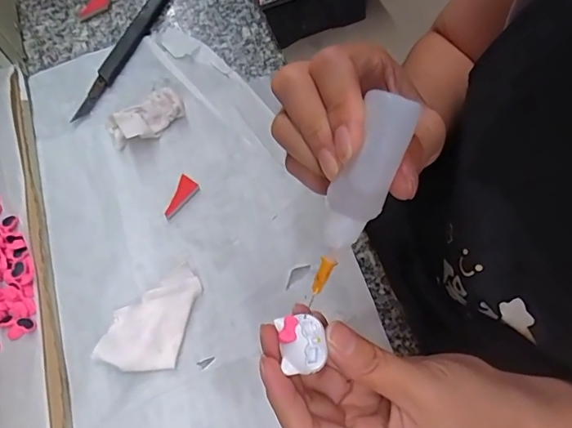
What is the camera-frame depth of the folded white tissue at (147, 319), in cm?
30.6
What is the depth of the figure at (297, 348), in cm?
20.2
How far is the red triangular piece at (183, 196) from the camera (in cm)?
34.6
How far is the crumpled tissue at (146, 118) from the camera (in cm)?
37.1
